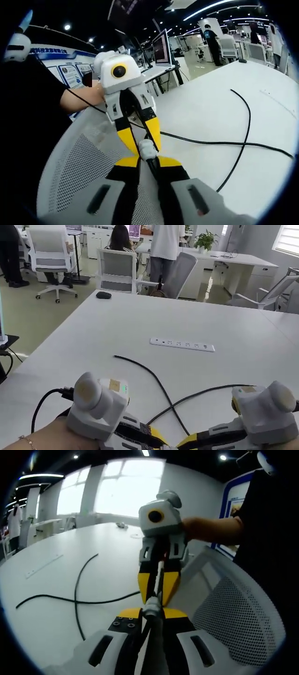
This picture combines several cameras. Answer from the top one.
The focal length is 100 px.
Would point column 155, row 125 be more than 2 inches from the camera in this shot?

Yes

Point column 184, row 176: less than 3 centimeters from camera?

No

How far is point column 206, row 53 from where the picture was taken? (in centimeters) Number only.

302.3

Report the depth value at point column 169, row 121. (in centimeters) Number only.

39.5

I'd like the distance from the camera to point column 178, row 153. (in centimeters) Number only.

26.2

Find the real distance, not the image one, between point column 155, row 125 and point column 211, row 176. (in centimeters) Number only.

19.2

